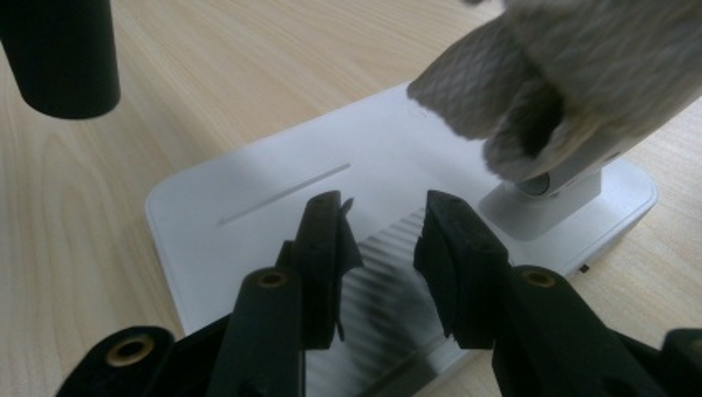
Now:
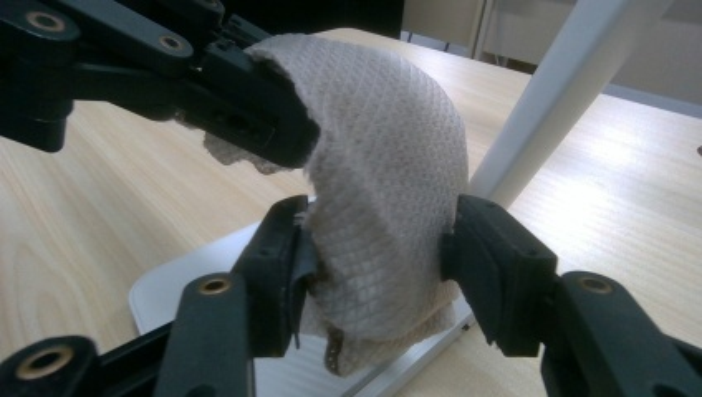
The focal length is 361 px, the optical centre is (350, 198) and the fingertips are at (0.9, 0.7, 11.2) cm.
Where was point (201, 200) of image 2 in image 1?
[244, 98]
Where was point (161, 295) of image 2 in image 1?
[184, 204]
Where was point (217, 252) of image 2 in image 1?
[256, 153]
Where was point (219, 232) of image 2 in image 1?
[261, 131]
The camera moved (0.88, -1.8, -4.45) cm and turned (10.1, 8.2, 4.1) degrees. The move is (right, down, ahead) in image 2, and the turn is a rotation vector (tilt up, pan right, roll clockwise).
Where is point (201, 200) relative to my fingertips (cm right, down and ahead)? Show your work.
In image 1: (244, 98)
Lens distortion: small
Corrected for the turn = (244, 98) rotated by (-10.1, -8.2, -4.1) degrees = (184, 170)
Shift in y = 170 − 200 = -30 px
Pixels from centre = 170 − 198 = -28 px
Depth = (focal length × move down − pixels from centre × move ahead) / shift = (361 × (-1.8) − (-28) × (-4.45)) / (-30) = (-649.8 − 124.6) / (-30) = -774.4 / (-30) = 25.8 cm
Right of the camera = (x − centre x) × depth / focal length = (201 − 350) × 25.8 / 361 = -10.6 cm
Down from the camera = (y − centre y) × depth / focal length = (200 − 198) × 25.8 / 361 = 0.1 cm
From the fingertips = (right, down, depth) − fingertips = (-10.6, 0.1, 25.8) − (0.9, 0.7, 11.2) = (-11.5, -0.6, 14.6) cm
Would the fingertips close on that exact spot? no
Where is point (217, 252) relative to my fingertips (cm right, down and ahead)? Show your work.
In image 1: (256, 153)
Lens distortion: small
Corrected for the turn = (256, 153) rotated by (-10.1, -8.2, -4.1) degrees = (198, 225)
Shift in y = 225 − 252 = -27 px
Pixels from centre = 225 − 198 = 27 px
Depth = (focal length × move down − pixels from centre × move ahead) / shift = (361 × (-1.8) − 27 × (-4.45)) / (-27) = (-649.8 − (-120.15)) / (-27) = -529.65 / (-27) = 19.6 cm
Right of the camera = (x − centre x) × depth / focal length = (217 − 350) × 19.6 / 361 = -7.2 cm
Down from the camera = (y − centre y) × depth / focal length = (252 − 198) × 19.6 / 361 = 2.9 cm
From the fingertips = (right, down, depth) − fingertips = (-7.2, 2.9, 19.6) − (0.9, 0.7, 11.2) = (-8.1, 2.2, 8.4) cm
Would the fingertips close on that exact spot? no
